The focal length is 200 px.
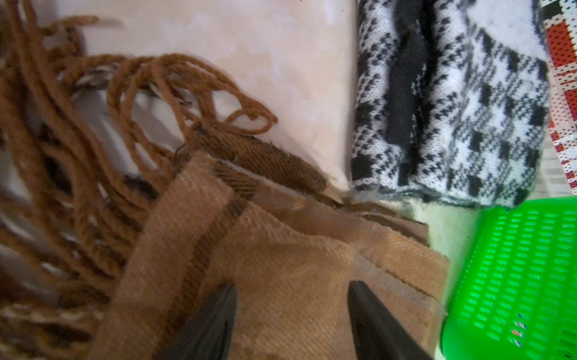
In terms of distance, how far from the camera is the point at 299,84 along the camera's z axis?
14.3cm

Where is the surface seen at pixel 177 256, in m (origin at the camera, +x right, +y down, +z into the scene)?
(-0.045, 0.029, 0.081)

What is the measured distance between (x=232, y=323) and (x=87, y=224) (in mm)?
74

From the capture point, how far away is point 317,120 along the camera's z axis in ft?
0.491

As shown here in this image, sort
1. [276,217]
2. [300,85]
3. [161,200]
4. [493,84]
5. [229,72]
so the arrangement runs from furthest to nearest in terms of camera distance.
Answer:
1. [493,84]
2. [300,85]
3. [229,72]
4. [276,217]
5. [161,200]

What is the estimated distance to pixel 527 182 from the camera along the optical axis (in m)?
0.198

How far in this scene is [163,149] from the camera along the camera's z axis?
10.3 cm

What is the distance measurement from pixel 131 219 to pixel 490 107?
26.6cm

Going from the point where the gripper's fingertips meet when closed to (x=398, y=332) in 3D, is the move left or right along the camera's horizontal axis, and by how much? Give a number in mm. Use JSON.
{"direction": "right", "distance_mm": 34}

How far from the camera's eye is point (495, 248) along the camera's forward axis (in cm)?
21.3

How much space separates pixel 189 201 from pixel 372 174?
107 mm

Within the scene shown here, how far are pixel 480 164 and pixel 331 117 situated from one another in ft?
0.447

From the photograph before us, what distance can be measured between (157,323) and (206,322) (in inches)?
0.94

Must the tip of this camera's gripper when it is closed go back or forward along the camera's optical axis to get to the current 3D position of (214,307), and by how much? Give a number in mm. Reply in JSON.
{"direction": "back", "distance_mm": 18}

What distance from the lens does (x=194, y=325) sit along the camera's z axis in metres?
0.068

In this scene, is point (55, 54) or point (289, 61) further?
point (289, 61)

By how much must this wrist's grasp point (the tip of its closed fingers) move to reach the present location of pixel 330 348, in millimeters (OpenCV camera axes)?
(23, 41, 20)

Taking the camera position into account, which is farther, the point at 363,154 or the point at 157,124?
the point at 363,154

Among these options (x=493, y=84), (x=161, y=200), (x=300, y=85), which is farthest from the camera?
(x=493, y=84)

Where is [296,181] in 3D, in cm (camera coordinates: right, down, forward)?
(0.4, 0.2, 11.9)

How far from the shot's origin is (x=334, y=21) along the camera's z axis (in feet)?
0.518

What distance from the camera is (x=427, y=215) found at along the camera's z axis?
0.667 feet

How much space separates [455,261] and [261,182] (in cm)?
25.0

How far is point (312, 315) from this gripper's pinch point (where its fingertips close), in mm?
28

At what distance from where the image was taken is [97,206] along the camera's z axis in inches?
3.46

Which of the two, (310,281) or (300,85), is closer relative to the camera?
(310,281)

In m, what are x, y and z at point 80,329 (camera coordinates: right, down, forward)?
(-0.090, 0.061, 0.086)
